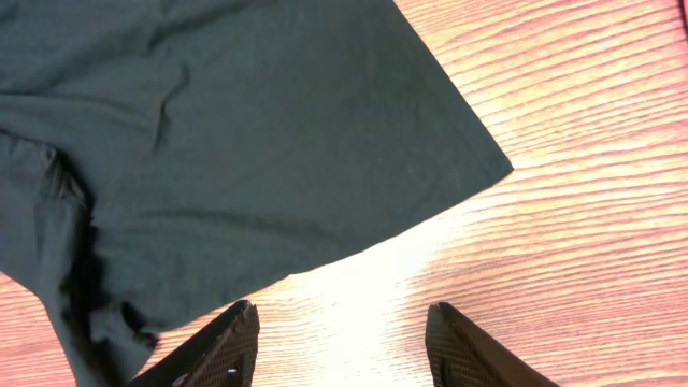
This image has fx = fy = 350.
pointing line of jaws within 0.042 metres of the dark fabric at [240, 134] nope
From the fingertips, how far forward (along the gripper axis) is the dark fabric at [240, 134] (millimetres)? 249 millimetres
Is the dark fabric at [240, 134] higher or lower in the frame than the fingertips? higher
